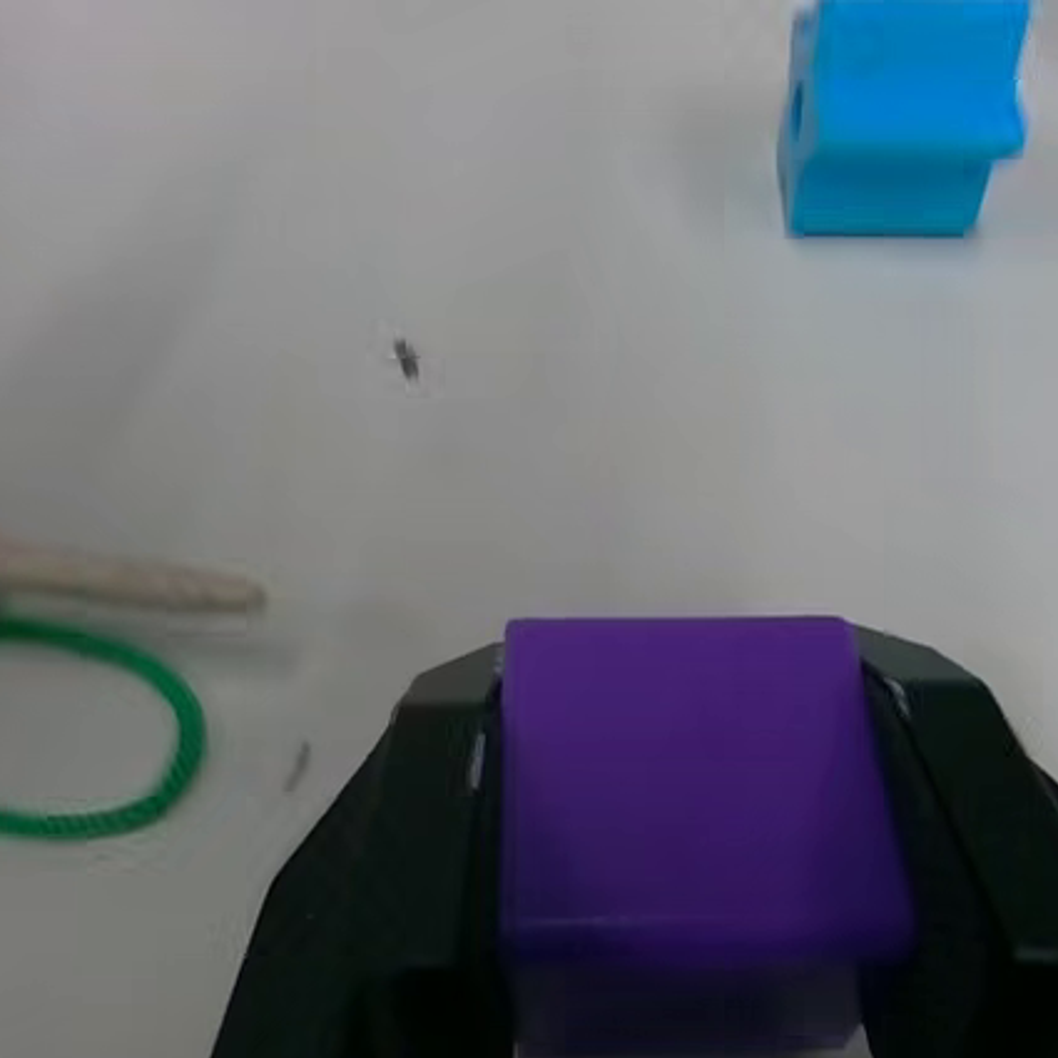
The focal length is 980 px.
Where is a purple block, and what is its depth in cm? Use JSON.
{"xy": [688, 792], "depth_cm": 7.2}
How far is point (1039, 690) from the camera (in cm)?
11.8
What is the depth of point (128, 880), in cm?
10.7
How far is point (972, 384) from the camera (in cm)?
15.1
